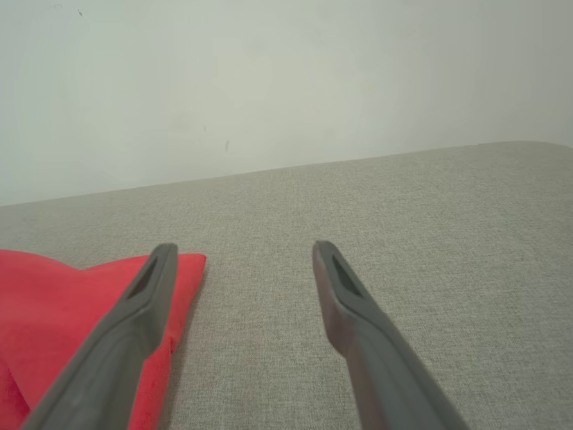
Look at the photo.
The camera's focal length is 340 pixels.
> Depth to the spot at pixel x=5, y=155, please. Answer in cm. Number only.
62.3
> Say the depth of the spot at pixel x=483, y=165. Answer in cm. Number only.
39.4
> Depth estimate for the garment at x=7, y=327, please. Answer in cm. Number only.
17.6
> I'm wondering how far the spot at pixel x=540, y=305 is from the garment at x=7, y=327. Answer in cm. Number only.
31.8
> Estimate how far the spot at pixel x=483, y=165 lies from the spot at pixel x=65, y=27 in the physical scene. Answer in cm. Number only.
63.9
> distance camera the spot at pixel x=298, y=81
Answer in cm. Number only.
57.2
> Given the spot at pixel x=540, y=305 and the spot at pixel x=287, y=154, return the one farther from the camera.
spot at pixel x=287, y=154
